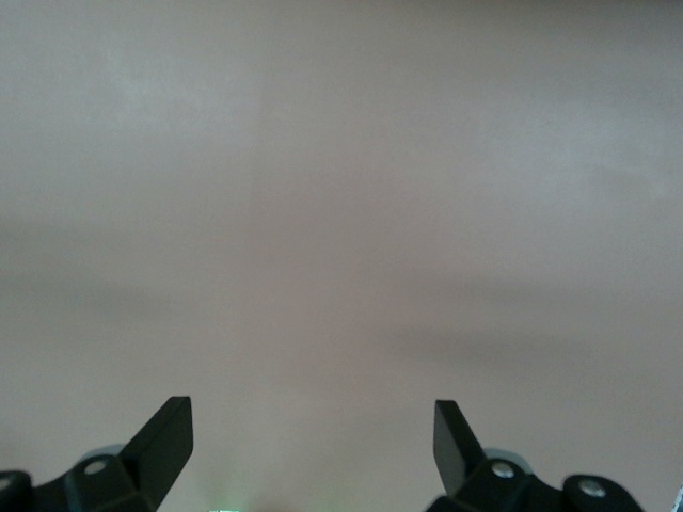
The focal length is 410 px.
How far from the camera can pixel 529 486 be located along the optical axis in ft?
0.328

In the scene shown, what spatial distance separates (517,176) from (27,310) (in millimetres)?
722

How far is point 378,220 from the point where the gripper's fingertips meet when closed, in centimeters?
42.9

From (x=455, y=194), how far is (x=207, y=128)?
0.345m

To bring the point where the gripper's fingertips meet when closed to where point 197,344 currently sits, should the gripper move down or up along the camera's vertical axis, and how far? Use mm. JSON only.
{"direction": "down", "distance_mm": 68}

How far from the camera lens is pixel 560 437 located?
0.657 metres

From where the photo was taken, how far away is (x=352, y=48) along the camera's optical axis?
0.528 metres

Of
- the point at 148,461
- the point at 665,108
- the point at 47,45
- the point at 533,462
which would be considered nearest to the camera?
the point at 148,461

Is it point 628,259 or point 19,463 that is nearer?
point 628,259

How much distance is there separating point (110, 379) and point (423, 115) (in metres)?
0.593

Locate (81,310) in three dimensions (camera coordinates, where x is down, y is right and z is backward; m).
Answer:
(0.077, -0.380, -0.592)

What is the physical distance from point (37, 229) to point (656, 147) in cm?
86.3

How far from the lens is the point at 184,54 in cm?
52.4

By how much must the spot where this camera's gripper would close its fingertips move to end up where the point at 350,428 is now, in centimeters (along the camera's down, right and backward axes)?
(20.7, 2.1, -48.0)

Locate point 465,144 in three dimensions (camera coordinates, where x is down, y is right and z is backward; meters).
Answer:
(-0.153, 0.164, -0.557)

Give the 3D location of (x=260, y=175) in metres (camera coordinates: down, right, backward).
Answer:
(-0.111, -0.112, -0.557)

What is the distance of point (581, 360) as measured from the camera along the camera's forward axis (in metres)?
0.629

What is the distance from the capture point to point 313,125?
0.546m

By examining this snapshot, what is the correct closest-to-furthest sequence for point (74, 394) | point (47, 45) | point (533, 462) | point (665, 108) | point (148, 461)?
1. point (148, 461)
2. point (47, 45)
3. point (665, 108)
4. point (74, 394)
5. point (533, 462)

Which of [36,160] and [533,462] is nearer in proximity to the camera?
[36,160]

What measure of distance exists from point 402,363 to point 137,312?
397mm

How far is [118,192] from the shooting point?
558mm

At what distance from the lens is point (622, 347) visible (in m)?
0.627

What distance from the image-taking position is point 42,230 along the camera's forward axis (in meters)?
0.567

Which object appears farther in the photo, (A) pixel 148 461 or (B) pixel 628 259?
(B) pixel 628 259

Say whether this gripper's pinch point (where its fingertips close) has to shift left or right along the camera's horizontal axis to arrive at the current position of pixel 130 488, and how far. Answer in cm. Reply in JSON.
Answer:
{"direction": "left", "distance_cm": 4.3}

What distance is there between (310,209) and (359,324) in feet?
0.599
